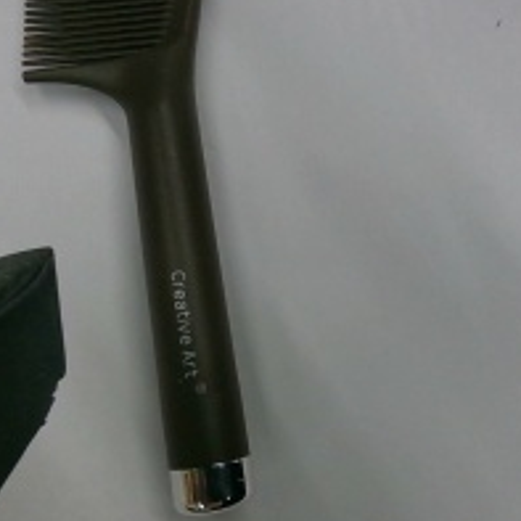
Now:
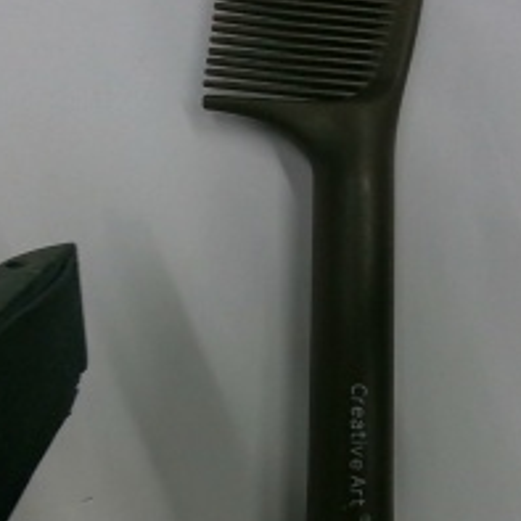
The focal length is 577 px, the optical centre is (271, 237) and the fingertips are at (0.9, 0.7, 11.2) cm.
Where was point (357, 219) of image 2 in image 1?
[162, 141]
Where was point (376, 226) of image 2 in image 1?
[180, 144]
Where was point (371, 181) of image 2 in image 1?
[170, 105]
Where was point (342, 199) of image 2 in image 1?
[150, 129]
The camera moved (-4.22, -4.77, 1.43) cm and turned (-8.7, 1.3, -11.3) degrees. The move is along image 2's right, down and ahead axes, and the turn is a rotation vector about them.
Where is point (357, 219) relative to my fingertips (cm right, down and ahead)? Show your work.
Match in image 1: (162, 141)
Lens distortion: small
With the camera's turn undone = (162, 141) rotated by (8.7, -1.3, 11.3) degrees = (174, 26)
Disparity in y = 26 - 219 = -193 px
Pixels from centre = 26 - 237 = -211 px
Depth = (focal length * move down - pixels from centre * move ahead) / disparity = (577 * (-4.77) - (-211) * 1.43) / (-193) = (-2752.29 - (-301.73)) / (-193) = -2450.56 / (-193) = 12.7 cm
Right of the camera = (x - centre x) * depth / focal length = (357 - 271) * 12.7 / 577 = 1.9 cm
Down from the camera = (y - centre y) * depth / focal length = (219 - 237) * 12.7 / 577 = -0.4 cm
From the fingertips = (right, down, depth) - fingertips = (1.9, -0.4, 12.7) - (0.9, 0.7, 11.2) = (1.0, -1.1, 1.5) cm
Between the fingers? no
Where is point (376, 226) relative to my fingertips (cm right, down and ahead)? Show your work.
Match in image 1: (180, 144)
Lens distortion: small
With the camera's turn undone = (180, 144) rotated by (8.7, -1.3, 11.3) degrees = (192, 33)
Disparity in y = 33 - 226 = -193 px
Pixels from centre = 33 - 237 = -204 px
Depth = (focal length * move down - pixels from centre * move ahead) / disparity = (577 * (-4.77) - (-204) * 1.43) / (-193) = (-2752.29 - (-291.72)) / (-193) = -2460.57 / (-193) = 12.7 cm
Right of the camera = (x - centre x) * depth / focal length = (376 - 271) * 12.7 / 577 = 2.3 cm
Down from the camera = (y - centre y) * depth / focal length = (226 - 237) * 12.7 / 577 = -0.2 cm
From the fingertips = (right, down, depth) - fingertips = (2.3, -0.2, 12.7) - (0.9, 0.7, 11.2) = (1.4, -0.9, 1.5) cm
Between the fingers? no
